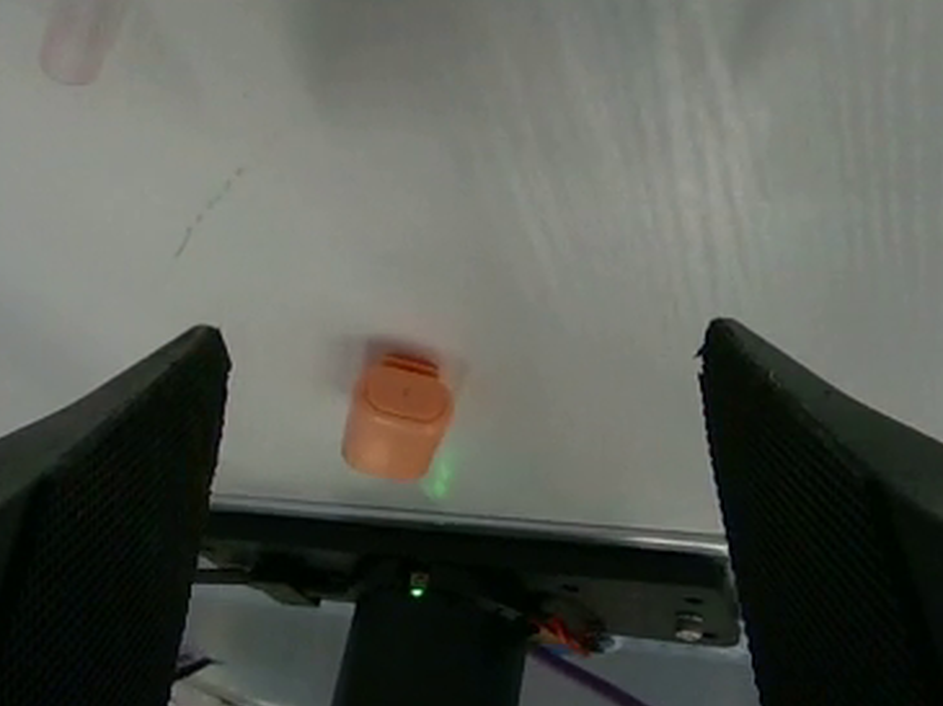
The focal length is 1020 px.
After rotating the photo 90 degrees counterclockwise, is the pale pink pen cap seen at (94, 19) higher or lower than the orange pen cap seen at (396, 412)? Answer: Lower.
Which way, leftward or rightward in the camera's view, must the pale pink pen cap seen at (94, 19) be slid to knock into the orange pen cap seen at (396, 412)? Answer: Rightward.
